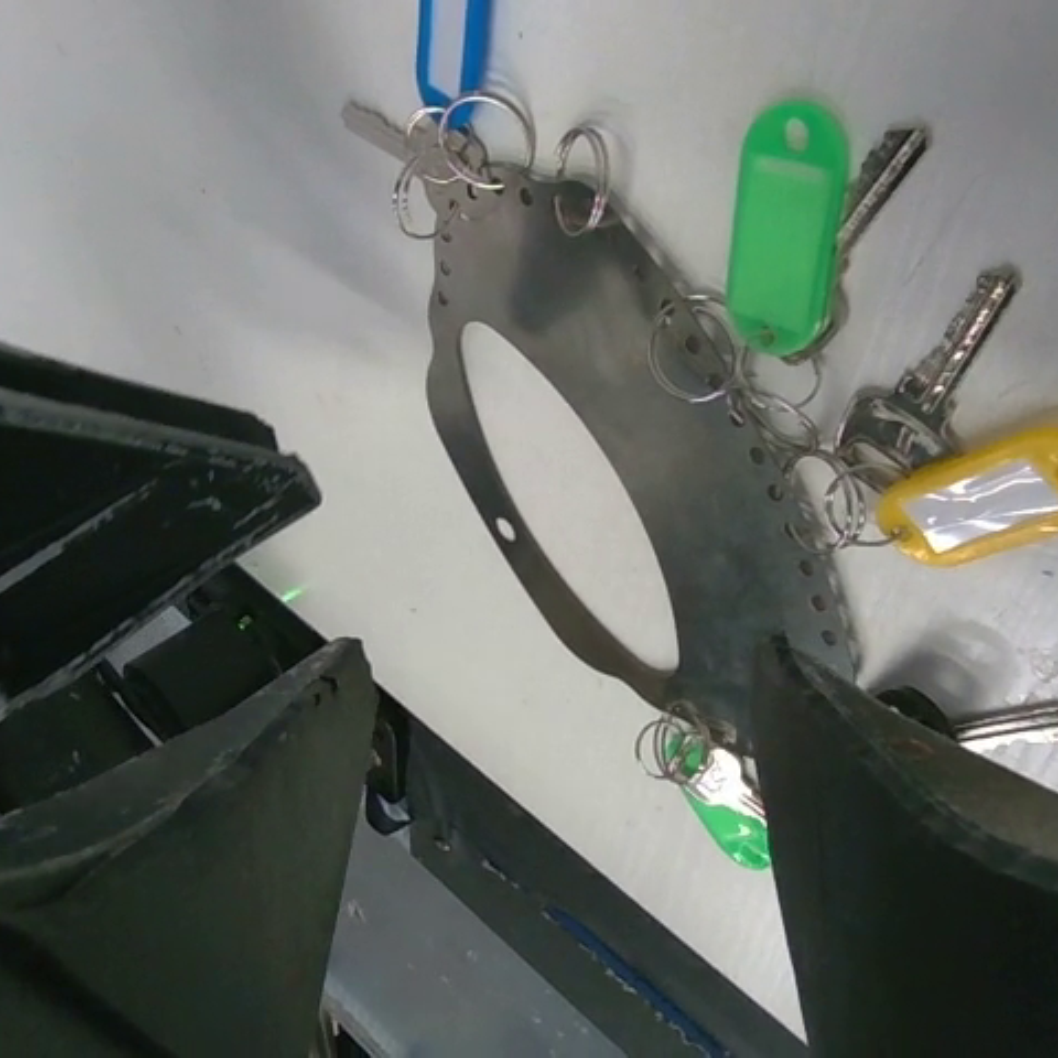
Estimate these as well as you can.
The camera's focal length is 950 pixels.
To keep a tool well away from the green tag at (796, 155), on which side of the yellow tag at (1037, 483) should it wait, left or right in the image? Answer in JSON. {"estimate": "right"}
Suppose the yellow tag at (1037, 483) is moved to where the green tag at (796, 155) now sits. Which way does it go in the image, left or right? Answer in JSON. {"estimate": "left"}
